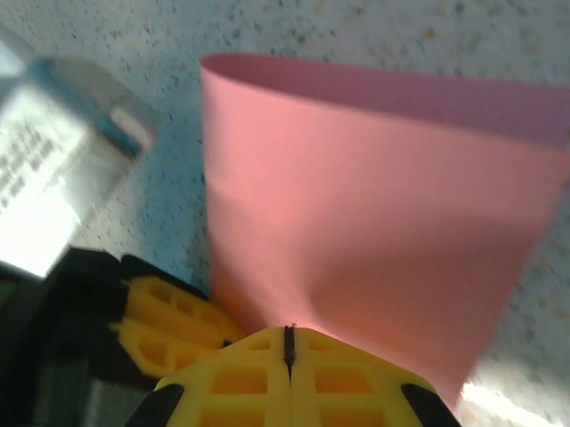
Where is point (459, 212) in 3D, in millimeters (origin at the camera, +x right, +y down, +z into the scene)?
(45, -1, 91)

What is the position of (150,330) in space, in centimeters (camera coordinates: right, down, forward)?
(-4.2, 3.5, 10.8)

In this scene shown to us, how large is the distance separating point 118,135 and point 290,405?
5.7 cm

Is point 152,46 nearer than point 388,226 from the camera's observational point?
No

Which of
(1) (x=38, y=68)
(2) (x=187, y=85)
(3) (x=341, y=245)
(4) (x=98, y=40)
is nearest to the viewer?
(1) (x=38, y=68)

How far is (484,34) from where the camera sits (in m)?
0.09

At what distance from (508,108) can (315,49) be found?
0.198 feet

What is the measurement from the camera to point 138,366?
9.3 cm

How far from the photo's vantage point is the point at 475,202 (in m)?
0.09

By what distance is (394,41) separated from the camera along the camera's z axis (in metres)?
0.10

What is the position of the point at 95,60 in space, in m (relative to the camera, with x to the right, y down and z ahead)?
(-0.100, -0.082, 0.181)

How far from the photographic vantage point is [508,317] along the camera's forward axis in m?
0.09

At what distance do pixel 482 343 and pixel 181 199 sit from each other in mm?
127

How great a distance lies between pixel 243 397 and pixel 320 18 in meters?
0.11

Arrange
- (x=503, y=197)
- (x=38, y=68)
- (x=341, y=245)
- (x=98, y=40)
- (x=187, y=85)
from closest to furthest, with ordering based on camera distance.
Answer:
(x=38, y=68), (x=503, y=197), (x=341, y=245), (x=187, y=85), (x=98, y=40)

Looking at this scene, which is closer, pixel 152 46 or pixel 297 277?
pixel 297 277

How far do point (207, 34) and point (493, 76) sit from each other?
0.10 m

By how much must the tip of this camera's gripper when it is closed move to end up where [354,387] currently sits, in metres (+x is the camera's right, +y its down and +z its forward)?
(0.013, 0.001, -0.021)

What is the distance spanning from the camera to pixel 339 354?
0.244 ft

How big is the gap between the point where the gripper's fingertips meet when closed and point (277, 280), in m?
0.04

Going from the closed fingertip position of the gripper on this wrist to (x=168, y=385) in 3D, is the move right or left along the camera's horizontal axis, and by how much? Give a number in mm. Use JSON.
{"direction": "left", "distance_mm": 23}

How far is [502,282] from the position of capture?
0.300 feet

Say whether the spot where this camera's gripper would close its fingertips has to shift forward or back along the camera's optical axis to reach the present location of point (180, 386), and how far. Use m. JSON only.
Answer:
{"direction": "back", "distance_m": 0.030}

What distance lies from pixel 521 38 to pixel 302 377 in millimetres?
93

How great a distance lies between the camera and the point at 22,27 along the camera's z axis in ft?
0.73

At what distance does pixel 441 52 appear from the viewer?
93 millimetres

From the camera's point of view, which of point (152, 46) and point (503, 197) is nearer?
point (503, 197)
